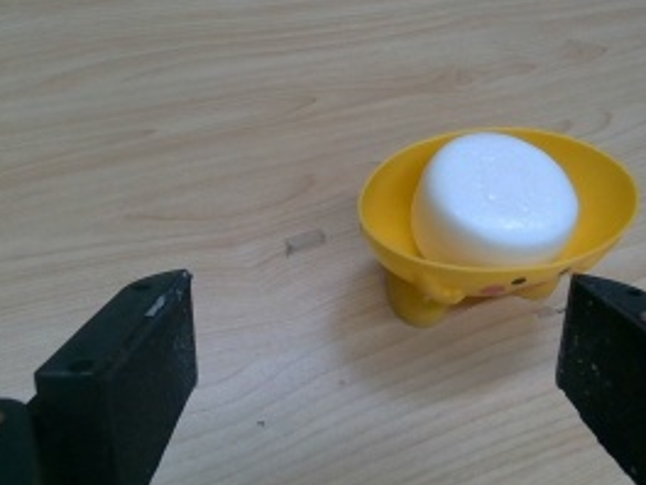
Query: will need to grip the puck, how wide is it
Result: ~65 mm
Query: i need the depth for the puck
Result: ~208 mm
